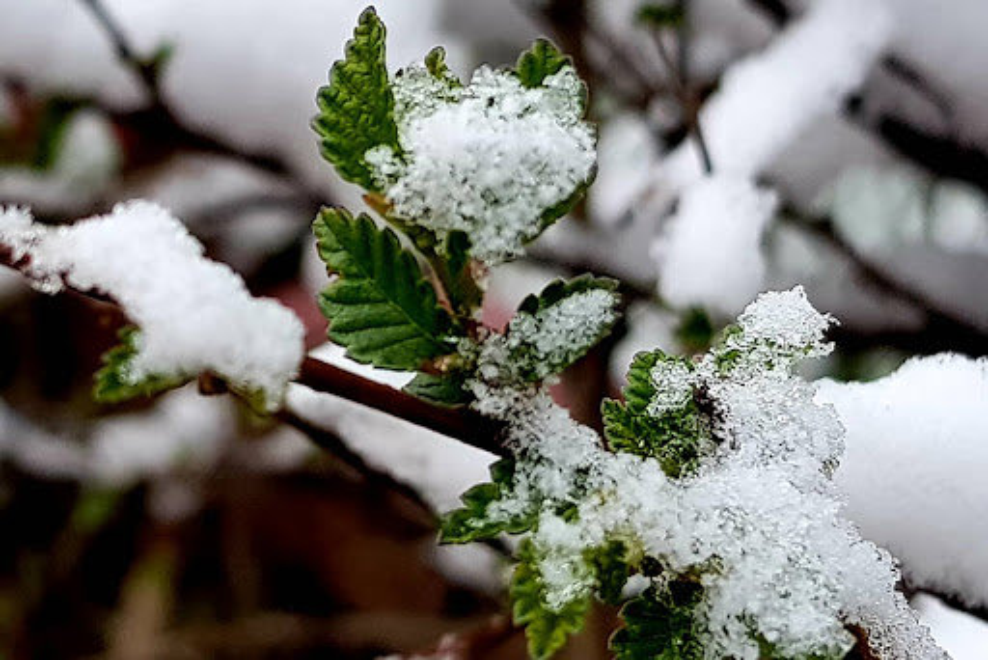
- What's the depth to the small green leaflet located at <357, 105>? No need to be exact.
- Maybe 226 millimeters.
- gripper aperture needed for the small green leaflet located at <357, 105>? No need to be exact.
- Around 9 millimeters across.
